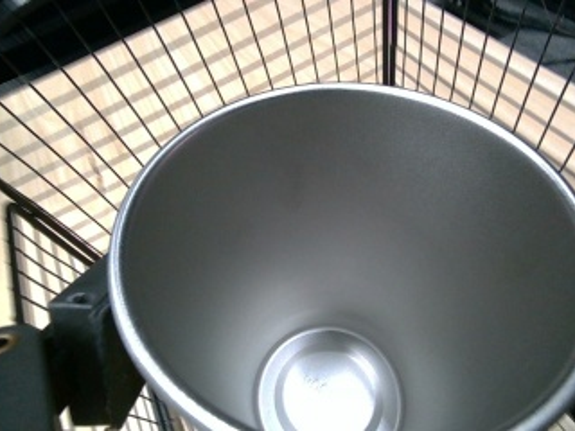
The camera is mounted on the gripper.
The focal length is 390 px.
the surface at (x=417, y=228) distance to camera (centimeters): 10.1
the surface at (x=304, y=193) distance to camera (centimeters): 10.6
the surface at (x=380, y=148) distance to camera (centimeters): 9.5
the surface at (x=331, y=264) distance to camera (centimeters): 12.2
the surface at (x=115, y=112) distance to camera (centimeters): 36.1
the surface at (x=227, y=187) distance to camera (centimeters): 9.6
